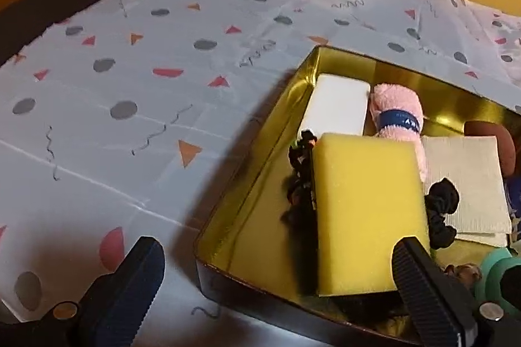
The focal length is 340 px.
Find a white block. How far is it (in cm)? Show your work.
Pixel: (336, 104)
Edges: (307, 102), (365, 114)
Size in pixels = sqrt((365 - 307)^2 + (114 - 102)^2) = 59 px
Real size: about 5.7 cm
Distance = focal length * real size / size in pixels = 340 * 5.7 / 59 = 32.8 cm
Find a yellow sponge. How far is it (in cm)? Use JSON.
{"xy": [367, 208], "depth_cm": 19.8}
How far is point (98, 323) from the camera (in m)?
0.066
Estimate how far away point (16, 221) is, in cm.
22.2
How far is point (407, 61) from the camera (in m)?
0.465
